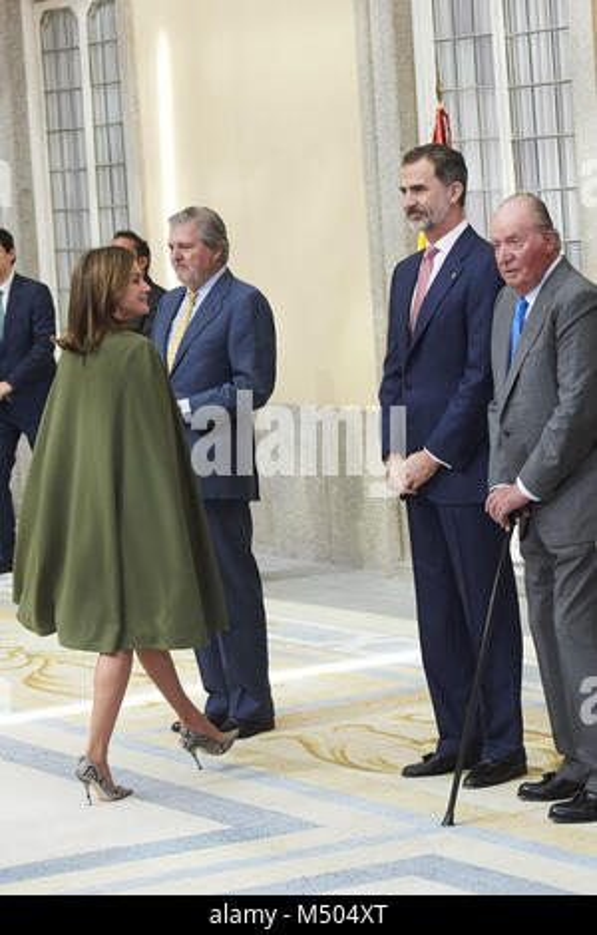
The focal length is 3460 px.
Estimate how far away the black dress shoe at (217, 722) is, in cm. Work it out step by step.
Edges: (170, 726), (236, 725)
True span parallel to the image plane ~ 21.8 cm
Span in the image = sqrt((236 - 170)**2 + (726 - 725)**2) = 66 px
Distance = focal length * true span / span in the image = 3460 * 21.8 / 66 = 1142.8 cm
